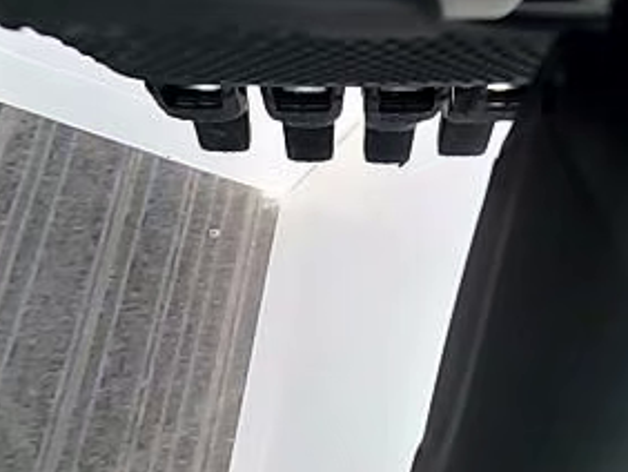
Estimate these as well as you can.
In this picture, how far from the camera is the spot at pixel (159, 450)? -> 63.6 cm.
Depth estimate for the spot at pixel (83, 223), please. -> 66.4 cm.
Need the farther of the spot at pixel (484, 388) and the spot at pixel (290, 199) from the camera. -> The spot at pixel (290, 199).
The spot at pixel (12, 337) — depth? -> 61.1 cm.
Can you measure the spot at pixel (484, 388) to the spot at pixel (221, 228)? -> 67.3 cm.
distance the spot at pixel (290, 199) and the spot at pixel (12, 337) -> 30.0 cm.
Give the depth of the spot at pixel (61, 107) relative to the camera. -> 66.0 cm.
